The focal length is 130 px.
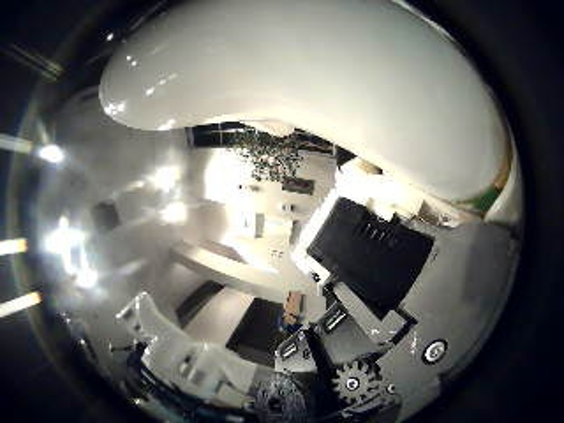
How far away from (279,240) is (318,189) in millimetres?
1737

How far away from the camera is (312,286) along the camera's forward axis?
2.58 metres

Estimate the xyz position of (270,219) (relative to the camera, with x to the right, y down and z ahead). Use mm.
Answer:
(-248, 314, 3512)

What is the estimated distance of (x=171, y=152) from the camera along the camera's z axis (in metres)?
2.41

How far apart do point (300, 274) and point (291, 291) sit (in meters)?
0.64

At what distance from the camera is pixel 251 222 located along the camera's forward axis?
3526mm

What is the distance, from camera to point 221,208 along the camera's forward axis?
139.79 inches

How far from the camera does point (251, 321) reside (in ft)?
9.94

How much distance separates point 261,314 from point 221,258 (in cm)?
208.4

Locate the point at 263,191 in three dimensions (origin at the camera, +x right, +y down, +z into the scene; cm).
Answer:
(-38.5, -38.0, 310.5)

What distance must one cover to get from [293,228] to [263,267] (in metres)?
1.26

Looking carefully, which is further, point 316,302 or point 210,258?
point 210,258

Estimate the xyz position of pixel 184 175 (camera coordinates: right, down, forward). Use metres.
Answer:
(-2.478, -0.833, 2.964)

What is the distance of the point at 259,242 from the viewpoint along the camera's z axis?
376.1 centimetres

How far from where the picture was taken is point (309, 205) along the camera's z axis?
305.7 centimetres

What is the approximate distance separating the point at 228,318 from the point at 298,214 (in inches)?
140.29

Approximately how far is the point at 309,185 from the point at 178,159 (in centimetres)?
319.7

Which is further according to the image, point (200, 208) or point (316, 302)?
point (200, 208)

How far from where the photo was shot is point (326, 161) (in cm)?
270.8

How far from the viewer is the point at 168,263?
267.6 cm
